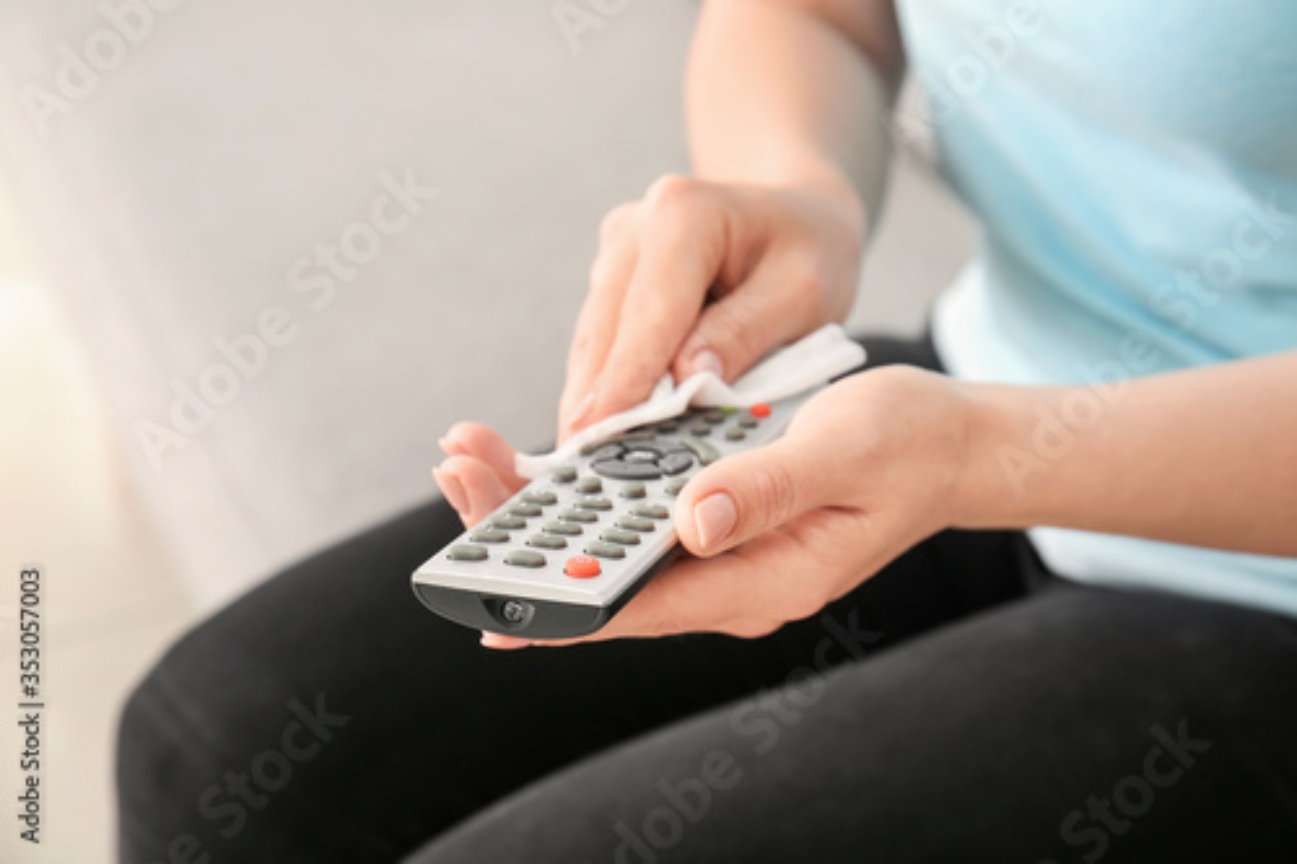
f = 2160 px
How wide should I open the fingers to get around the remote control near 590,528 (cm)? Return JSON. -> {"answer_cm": 4}
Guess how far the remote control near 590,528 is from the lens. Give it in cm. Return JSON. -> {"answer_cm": 67}
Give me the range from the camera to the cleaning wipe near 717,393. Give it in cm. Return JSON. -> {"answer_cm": 74}
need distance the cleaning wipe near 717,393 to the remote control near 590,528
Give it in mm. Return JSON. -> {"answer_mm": 93}
